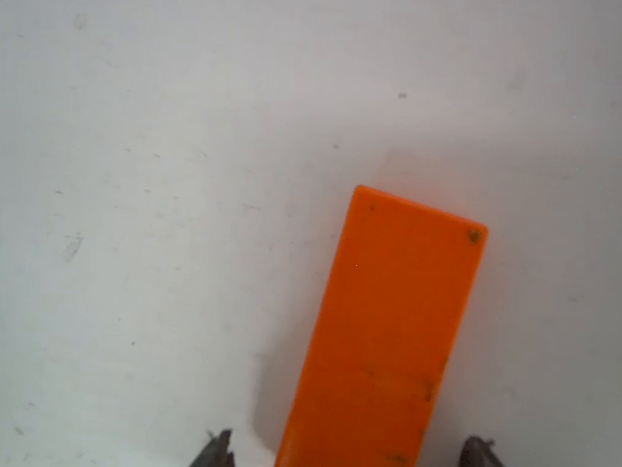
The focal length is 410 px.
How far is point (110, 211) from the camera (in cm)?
10.7
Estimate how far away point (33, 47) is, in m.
0.111
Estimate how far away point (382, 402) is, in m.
0.084
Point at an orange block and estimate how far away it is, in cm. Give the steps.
Pixel: (407, 252)
Endpoints: (298, 384), (427, 422)
Span in the image = sqrt((427 - 298)**2 + (422 - 384)**2) = 134 px
Physical span ~ 2.7 cm
Distance = focal length * physical span / span in the image = 410 * 2.7 / 134 = 8.3 cm
